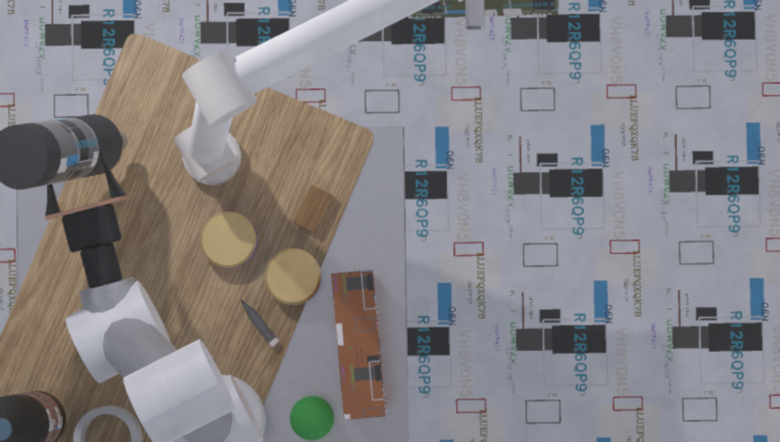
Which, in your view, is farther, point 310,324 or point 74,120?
point 310,324

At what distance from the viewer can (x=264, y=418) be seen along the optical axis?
3.15m

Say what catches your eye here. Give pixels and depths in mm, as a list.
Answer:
- marker [260, 325]: 3169 mm
- bottle [58, 150]: 2853 mm

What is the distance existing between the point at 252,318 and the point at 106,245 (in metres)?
0.30

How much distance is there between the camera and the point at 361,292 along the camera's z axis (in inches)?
114.03

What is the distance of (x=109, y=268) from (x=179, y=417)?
0.974 feet

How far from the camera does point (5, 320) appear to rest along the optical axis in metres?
3.84

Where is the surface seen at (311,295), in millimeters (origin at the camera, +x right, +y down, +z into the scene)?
(-118, 111, 3153)

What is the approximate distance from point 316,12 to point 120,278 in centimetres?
103.7

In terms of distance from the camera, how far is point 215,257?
3.15m

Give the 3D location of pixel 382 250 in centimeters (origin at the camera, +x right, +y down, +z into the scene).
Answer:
(-1.2, 4.5, 319.3)

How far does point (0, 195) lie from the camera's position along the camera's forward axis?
3.85 metres

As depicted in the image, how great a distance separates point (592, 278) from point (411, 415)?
16.35 inches

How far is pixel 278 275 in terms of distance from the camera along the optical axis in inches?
124.15

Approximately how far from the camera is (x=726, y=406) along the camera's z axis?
3833 millimetres

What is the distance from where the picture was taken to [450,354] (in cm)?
383.8

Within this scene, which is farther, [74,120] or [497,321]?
[497,321]

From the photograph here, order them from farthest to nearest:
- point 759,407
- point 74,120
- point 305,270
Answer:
1. point 759,407
2. point 305,270
3. point 74,120
